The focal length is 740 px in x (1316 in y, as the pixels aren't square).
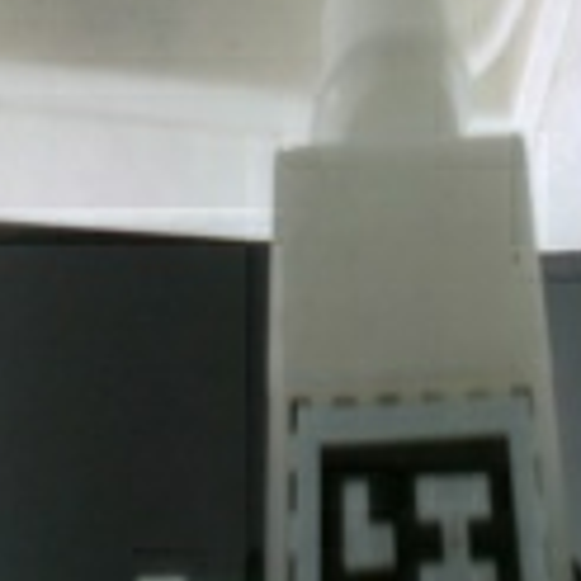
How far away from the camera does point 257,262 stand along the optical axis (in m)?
0.218

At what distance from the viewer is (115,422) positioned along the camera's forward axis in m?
0.262

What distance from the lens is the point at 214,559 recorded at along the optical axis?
0.319 metres

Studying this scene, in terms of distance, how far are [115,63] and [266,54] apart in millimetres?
27

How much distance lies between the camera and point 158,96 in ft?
0.459

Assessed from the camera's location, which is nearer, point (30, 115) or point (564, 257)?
point (30, 115)

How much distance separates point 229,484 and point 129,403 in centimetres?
4.7

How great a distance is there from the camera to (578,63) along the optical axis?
13.5 cm

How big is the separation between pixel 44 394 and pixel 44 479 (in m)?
0.036

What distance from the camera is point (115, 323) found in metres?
0.233

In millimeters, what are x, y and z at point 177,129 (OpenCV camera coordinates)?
(-21, -17, 143)

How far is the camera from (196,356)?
0.242m

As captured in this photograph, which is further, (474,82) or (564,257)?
(564,257)

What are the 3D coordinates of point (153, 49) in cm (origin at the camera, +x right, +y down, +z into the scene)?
(-2.5, -2.5, 14.0)

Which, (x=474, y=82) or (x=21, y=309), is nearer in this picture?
(x=474, y=82)

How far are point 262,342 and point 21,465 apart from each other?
9.6 centimetres

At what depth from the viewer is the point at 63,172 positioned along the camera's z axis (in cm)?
15.0

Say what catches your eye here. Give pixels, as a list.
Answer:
- leg [413,295]
